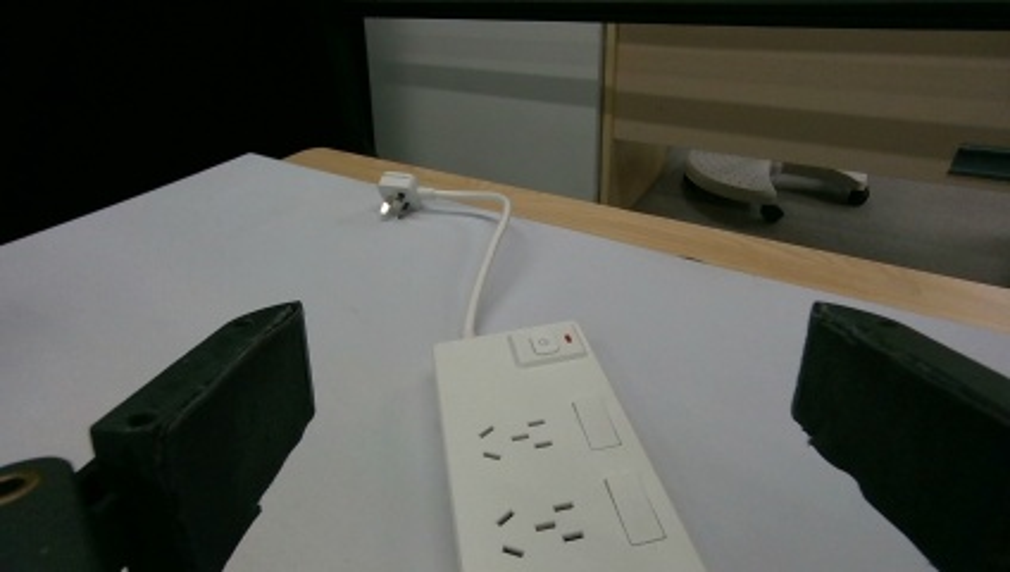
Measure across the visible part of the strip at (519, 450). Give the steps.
Actual span: about 8.6 cm
Edge pixels: (450, 487), (617, 400)
Apparent span = sqrt((617 - 450)^2 + (487 - 400)^2) = 188 px
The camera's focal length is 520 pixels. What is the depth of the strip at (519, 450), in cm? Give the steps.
Distance from the camera = focal length * actual span / apparent span = 520 * 8.6 / 188 = 23.8 cm
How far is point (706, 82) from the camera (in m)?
1.27
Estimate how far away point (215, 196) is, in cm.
54.9
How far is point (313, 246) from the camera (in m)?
0.44
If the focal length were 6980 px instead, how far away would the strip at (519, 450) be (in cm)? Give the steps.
Distance from the camera = focal length * actual span / apparent span = 6980 * 8.6 / 188 = 319.3 cm
